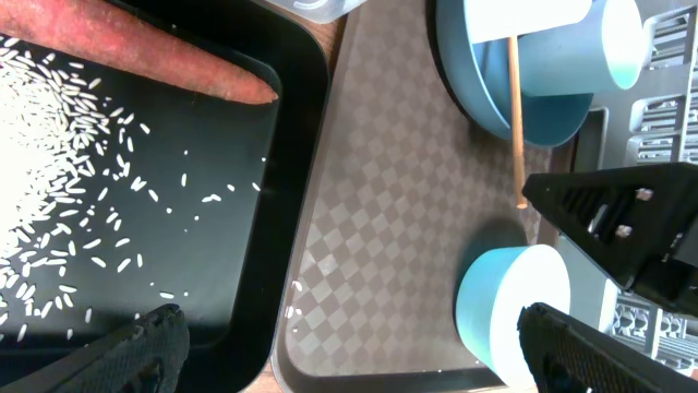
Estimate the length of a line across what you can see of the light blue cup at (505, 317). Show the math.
Real size ~ 10.4 cm
Edge pixels: (484, 362), (540, 244)
Apparent size = sqrt((540 - 484)**2 + (362 - 244)**2) = 131 px
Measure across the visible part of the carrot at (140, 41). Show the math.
Real size ~ 2.2 cm
Edge pixels: (131, 72), (146, 23)
Apparent size = sqrt((146 - 131)**2 + (72 - 23)**2) = 51 px
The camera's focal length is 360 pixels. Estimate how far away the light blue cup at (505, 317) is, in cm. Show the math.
Depth = focal length * real size / apparent size = 360 * 10.4 / 131 = 28.6 cm
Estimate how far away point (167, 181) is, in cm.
17.8
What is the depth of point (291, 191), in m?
0.19
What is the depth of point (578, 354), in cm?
7.3
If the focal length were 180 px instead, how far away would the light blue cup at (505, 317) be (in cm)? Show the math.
Depth = focal length * real size / apparent size = 180 * 10.4 / 131 = 14.3 cm
